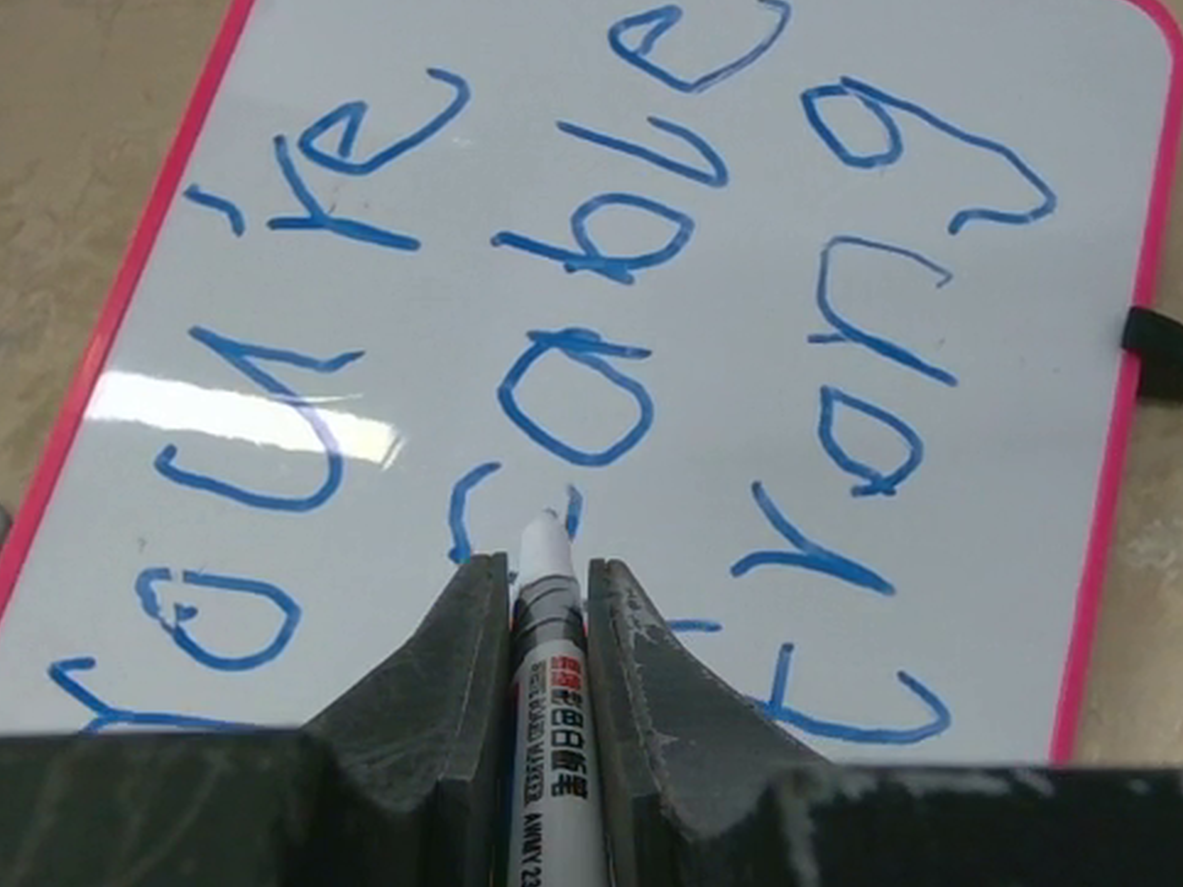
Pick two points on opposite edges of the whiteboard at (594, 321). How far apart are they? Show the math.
Real size: about 28.0 cm
Edge pixels: (136, 244), (1126, 412)
Size in the image = sqrt((1126 - 136)^2 + (412 - 244)^2) = 1004 px
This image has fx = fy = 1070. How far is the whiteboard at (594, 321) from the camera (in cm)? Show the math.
Distance = focal length * real size / size in the image = 1070 * 28.0 / 1004 = 29.8 cm
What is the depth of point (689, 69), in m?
0.310
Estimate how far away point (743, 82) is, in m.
0.311
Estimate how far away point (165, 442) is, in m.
0.273
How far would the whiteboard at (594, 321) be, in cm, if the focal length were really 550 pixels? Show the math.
Distance = focal length * real size / size in the image = 550 * 28.0 / 1004 = 15.3 cm
